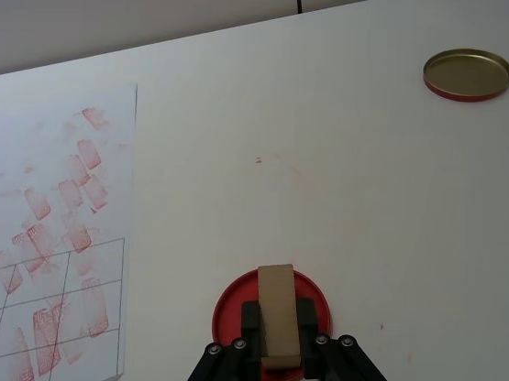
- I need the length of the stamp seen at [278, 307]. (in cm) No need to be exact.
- Roughly 5 cm
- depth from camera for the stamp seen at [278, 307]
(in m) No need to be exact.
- Roughly 0.17 m
